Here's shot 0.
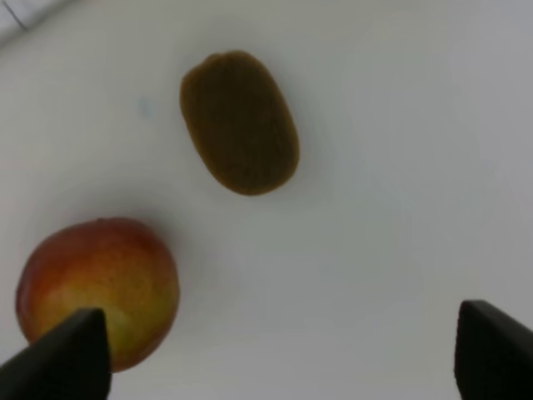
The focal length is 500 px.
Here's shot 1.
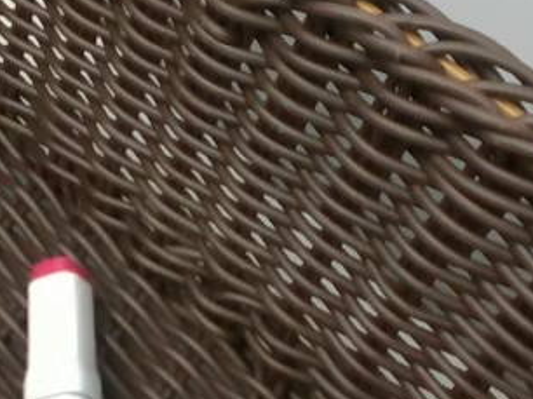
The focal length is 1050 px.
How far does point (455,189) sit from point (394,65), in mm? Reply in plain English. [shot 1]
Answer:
~27 millimetres
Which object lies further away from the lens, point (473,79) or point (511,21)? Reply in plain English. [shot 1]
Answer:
My answer is point (511,21).
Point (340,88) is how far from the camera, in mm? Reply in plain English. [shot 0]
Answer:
Looks like 312 millimetres.
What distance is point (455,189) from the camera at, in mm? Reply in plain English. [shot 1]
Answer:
208 millimetres or so.
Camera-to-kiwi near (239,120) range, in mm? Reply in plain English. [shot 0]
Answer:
About 260 millimetres from the camera.
